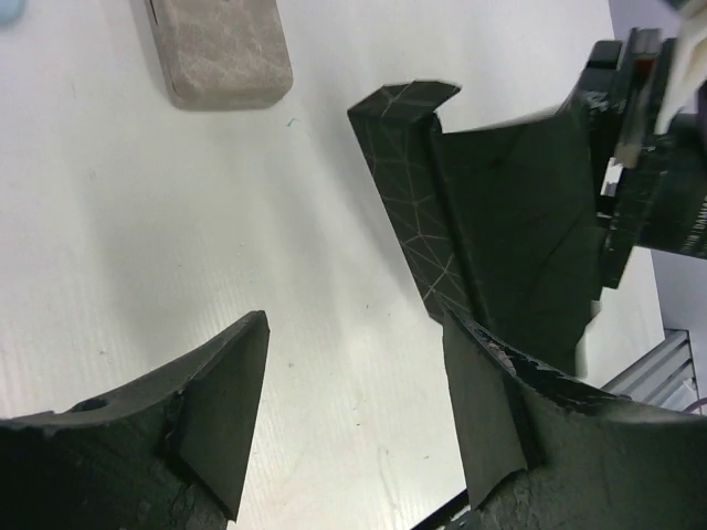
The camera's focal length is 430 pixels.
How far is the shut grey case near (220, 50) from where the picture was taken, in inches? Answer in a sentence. The distance from the camera to the shut grey case near (220, 50) is 8.9 in.
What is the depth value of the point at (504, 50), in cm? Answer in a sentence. Relative to the camera, the point at (504, 50) sits at a depth of 42.3 cm.
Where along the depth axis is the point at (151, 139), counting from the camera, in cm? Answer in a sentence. Measured from the camera, the point at (151, 139) is 23.6 cm away.
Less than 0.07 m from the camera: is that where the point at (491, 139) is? no
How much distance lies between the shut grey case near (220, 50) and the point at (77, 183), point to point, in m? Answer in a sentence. The segment joining the shut grey case near (220, 50) and the point at (77, 183) has a length of 0.101 m.
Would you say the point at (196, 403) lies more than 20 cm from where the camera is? no
